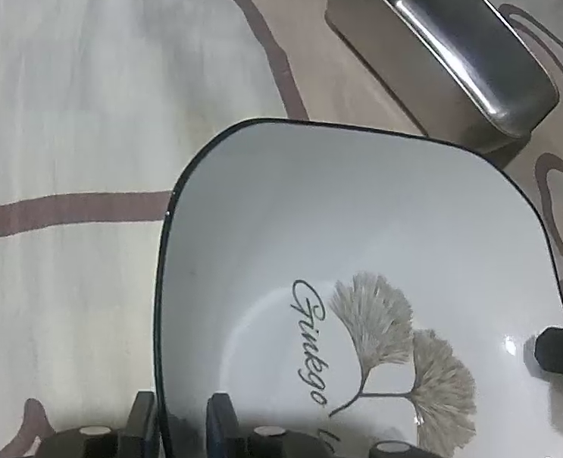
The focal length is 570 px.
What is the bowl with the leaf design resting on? A patterned cloth
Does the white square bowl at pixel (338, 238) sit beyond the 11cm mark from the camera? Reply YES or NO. YES
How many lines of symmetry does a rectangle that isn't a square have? A rectangle that isn't a square has two lines of symmetry.
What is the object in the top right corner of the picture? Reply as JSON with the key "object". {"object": "shiny metal container"}
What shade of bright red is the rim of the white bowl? The rim is black, not red.
